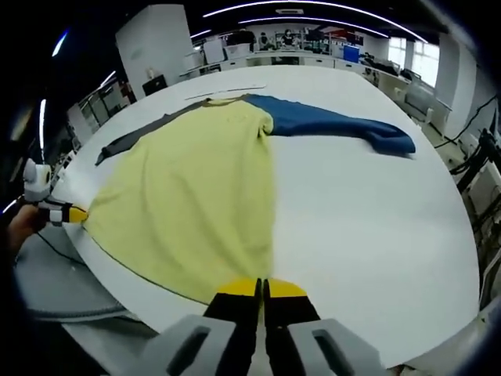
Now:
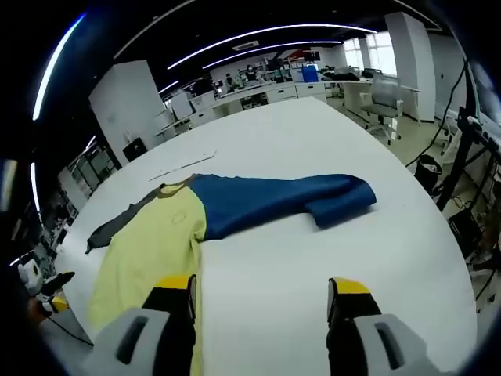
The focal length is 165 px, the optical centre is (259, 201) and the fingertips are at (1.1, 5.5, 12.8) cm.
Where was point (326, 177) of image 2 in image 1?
[379, 123]
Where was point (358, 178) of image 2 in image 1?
[404, 132]
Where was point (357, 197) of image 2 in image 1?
[403, 142]
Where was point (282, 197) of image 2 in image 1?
[347, 121]
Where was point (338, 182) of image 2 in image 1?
[389, 129]
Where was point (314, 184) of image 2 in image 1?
[371, 123]
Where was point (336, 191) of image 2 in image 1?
[387, 133]
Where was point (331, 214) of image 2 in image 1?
[385, 144]
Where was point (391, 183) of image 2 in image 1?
[423, 149]
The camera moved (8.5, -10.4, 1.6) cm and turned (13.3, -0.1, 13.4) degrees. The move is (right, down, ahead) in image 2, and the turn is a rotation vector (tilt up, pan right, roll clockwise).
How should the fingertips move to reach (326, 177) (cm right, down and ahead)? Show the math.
In image 1: (379, 123)
Lens distortion: too large to triangulate
Depth ≈ 24.2 cm
Right of the camera ≈ 10.4 cm
Down from the camera ≈ -3.8 cm
Offset = (right, down, depth) - fingertips = (10.4, -3.8, 24.2) - (1.1, 5.5, 12.8) = (9.3, -9.3, 11.4) cm
Would the fingertips close on that exact spot? no
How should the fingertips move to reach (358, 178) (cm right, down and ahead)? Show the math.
In image 1: (404, 132)
Lens distortion: too large to triangulate
Depth ≈ 21.6 cm
Right of the camera ≈ 15.0 cm
Down from the camera ≈ -3.4 cm
Offset = (right, down, depth) - fingertips = (15.0, -3.4, 21.6) - (1.1, 5.5, 12.8) = (13.9, -8.9, 8.8) cm
Would the fingertips close on that exact spot? no
